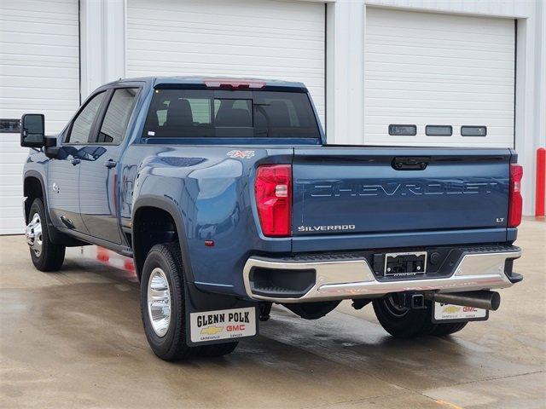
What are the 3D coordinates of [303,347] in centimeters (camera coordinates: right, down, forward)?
(21, 100, 634)

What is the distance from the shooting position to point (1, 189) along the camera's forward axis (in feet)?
42.2

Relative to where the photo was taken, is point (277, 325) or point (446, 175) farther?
point (277, 325)

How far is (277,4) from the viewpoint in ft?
47.9

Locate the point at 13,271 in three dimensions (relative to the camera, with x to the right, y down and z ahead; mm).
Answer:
(-2678, 690, 9328)

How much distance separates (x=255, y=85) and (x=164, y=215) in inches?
69.3

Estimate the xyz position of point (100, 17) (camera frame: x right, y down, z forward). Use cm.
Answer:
(-250, -271, 1309)

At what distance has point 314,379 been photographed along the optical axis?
5.51 metres

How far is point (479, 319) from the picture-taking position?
6.24m

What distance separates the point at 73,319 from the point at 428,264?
302 cm

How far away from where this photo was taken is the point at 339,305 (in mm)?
8008

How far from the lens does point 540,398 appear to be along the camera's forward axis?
17.1 feet

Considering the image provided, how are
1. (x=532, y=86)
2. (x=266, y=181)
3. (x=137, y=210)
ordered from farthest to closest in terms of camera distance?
(x=532, y=86) → (x=137, y=210) → (x=266, y=181)

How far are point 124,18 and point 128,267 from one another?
491cm

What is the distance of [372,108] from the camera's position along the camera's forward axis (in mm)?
15570

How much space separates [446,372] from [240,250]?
1.67 metres

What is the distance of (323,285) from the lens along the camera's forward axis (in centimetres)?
494

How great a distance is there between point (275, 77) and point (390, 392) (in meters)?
9.95

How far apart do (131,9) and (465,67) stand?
254 inches

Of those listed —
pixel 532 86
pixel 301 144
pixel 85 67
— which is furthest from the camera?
pixel 532 86

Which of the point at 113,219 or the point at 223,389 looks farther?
the point at 113,219

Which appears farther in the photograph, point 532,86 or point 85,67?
point 532,86

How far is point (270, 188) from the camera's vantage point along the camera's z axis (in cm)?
493
